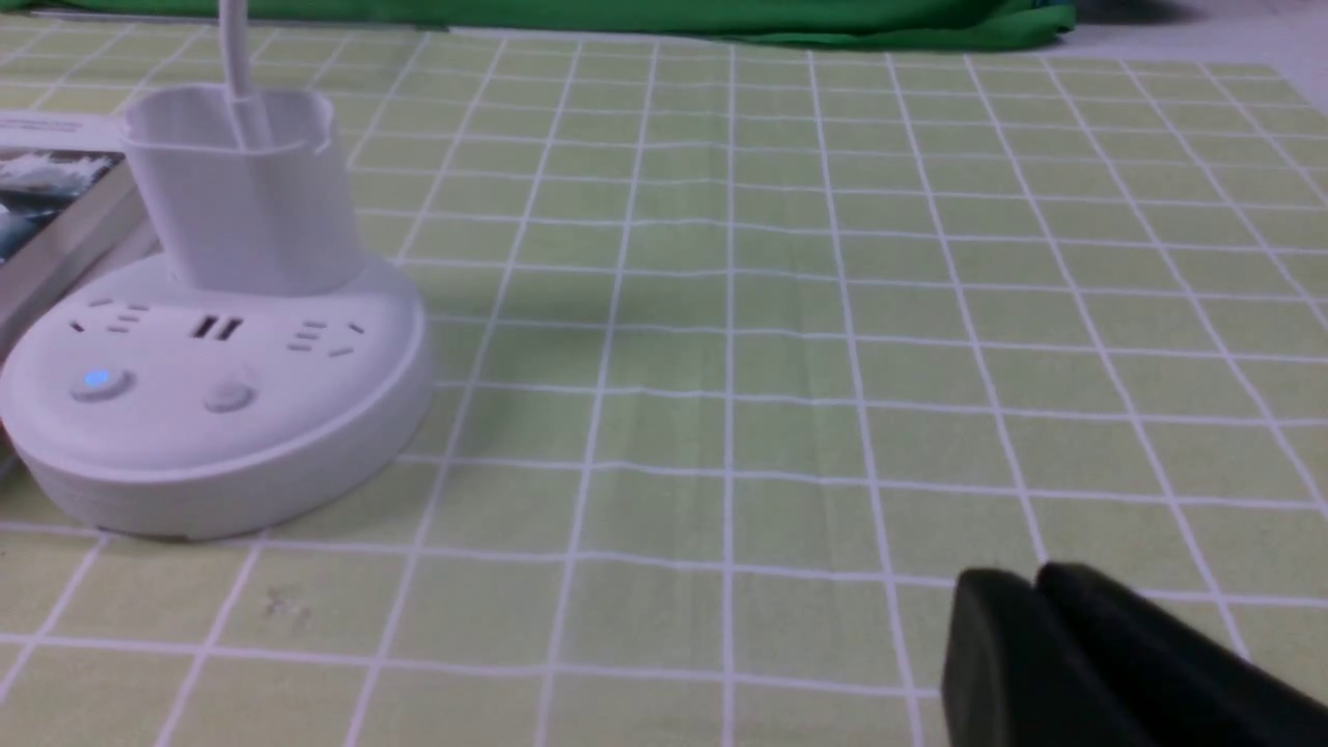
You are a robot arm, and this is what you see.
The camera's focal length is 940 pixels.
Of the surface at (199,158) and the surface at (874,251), the surface at (199,158) is higher.
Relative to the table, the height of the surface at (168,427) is 3.2 centimeters.
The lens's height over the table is 22.7 centimeters.
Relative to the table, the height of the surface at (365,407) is 2.7 centimeters.
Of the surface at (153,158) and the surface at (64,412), the surface at (153,158) is higher.
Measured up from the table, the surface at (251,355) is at 3.3 centimeters.
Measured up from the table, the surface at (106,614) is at 0.0 centimeters.
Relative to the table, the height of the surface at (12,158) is 4.1 centimeters.
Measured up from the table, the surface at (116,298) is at 3.3 centimeters.
